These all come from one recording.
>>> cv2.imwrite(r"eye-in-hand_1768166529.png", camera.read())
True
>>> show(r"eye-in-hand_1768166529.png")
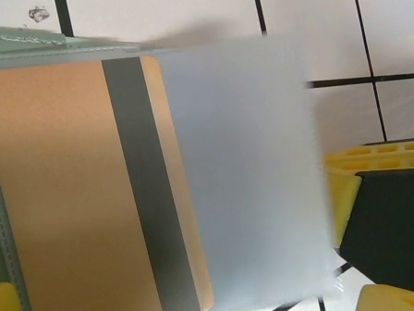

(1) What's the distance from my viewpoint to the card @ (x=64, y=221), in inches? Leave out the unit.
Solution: 3.9
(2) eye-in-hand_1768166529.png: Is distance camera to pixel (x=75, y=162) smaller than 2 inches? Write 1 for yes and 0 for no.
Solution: 0
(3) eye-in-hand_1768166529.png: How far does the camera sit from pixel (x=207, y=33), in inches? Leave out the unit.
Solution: 6.2
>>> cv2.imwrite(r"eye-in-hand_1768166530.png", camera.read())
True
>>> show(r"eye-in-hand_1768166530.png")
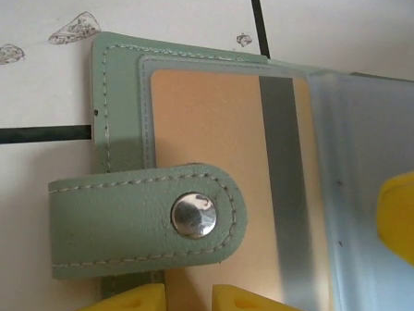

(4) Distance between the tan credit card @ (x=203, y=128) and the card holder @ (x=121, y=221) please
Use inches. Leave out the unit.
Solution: 1.6
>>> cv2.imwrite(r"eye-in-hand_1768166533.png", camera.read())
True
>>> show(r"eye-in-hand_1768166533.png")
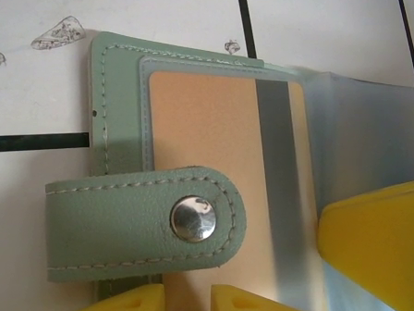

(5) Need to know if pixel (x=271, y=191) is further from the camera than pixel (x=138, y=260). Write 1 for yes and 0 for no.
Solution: 1
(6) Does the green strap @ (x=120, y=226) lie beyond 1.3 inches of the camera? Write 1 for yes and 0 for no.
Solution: 1
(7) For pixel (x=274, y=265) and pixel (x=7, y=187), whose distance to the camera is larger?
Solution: pixel (x=274, y=265)
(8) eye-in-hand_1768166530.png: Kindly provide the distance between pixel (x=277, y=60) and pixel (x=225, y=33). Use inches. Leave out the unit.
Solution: 0.9
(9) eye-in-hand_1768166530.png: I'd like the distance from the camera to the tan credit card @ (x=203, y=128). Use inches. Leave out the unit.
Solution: 4.2
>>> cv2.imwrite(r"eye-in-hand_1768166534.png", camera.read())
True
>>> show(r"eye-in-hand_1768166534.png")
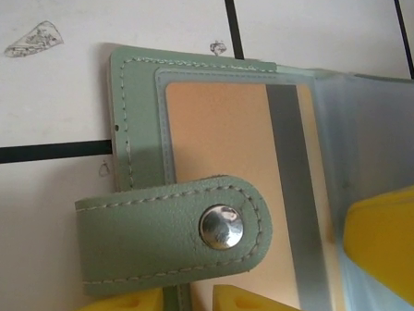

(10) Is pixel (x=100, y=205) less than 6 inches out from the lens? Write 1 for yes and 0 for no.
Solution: 1
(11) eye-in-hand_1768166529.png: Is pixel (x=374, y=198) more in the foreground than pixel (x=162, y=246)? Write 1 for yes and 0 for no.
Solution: 0
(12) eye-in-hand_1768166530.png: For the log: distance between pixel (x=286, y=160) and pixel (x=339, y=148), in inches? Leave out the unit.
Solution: 1.0
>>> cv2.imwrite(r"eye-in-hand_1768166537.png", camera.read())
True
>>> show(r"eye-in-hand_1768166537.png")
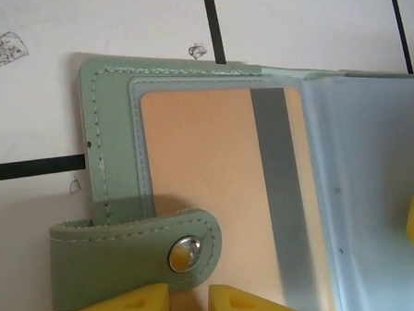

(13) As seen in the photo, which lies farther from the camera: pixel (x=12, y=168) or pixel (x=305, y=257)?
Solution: pixel (x=305, y=257)
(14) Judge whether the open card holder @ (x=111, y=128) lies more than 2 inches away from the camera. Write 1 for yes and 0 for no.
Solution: 1
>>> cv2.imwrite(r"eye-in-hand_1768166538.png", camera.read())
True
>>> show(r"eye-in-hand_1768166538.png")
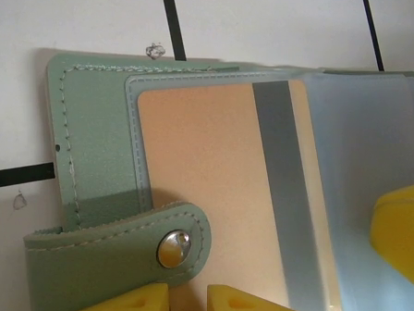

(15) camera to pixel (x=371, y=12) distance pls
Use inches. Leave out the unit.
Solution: 6.6
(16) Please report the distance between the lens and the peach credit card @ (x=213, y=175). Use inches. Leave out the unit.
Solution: 4.1
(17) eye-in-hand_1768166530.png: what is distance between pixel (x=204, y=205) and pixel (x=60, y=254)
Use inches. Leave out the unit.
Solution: 1.3
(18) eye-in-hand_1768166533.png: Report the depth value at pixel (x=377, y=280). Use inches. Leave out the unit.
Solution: 3.8
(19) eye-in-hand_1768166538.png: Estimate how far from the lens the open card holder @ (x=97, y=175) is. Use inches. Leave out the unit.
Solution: 3.5
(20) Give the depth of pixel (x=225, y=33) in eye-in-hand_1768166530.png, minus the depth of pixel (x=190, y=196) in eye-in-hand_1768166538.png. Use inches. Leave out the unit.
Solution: 1.0
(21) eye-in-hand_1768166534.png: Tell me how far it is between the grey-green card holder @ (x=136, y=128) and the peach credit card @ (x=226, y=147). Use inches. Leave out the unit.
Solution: 1.1
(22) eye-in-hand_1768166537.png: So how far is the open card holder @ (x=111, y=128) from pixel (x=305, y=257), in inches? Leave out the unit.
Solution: 2.8
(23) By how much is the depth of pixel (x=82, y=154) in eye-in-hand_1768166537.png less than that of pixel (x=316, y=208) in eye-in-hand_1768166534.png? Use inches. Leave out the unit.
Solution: 1.1
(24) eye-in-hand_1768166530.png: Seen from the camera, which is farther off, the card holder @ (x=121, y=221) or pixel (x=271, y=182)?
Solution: pixel (x=271, y=182)
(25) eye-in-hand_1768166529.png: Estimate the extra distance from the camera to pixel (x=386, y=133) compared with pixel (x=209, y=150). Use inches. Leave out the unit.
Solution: 4.6
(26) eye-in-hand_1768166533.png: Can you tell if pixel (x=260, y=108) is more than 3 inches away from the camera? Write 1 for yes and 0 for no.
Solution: 1
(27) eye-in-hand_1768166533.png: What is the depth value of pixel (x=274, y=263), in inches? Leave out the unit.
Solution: 4.3
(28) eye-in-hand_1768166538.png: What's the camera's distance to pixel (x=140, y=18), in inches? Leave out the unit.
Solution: 4.2
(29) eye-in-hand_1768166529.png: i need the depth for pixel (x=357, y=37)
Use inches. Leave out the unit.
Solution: 9.5
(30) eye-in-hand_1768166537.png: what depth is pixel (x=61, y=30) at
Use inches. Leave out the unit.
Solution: 3.8
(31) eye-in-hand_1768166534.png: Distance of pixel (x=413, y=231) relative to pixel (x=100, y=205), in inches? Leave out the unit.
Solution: 3.1
